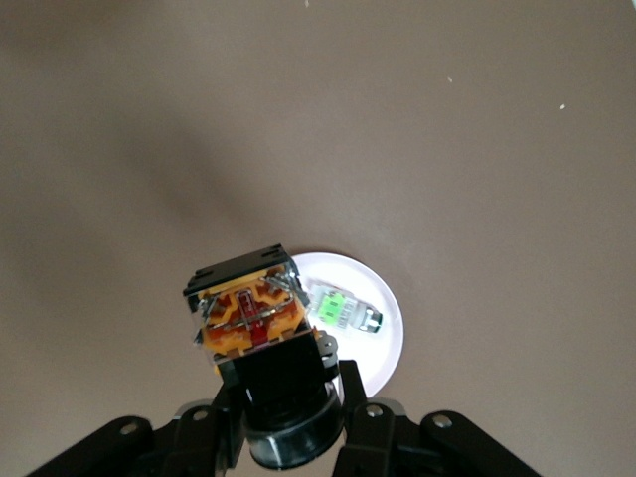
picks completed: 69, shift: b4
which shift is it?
b4
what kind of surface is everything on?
a plain brownish-grey surface
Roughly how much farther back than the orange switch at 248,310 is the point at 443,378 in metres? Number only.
0.325
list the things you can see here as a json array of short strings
["black gripper", "black, orange and clear device", "round white plate", "small clear part with a green patch"]
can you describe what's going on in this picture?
a black gripper is at the bottom of the view, with a small black, orange and clear device at its jaws. behind it is a round white plate with a small clear part with a bright green patch on it. the rest of the view is a mostly bare brownish-grey surface with a few tiny pale specks.
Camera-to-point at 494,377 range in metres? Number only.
0.452
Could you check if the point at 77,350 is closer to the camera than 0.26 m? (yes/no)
No
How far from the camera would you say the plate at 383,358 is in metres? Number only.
0.433
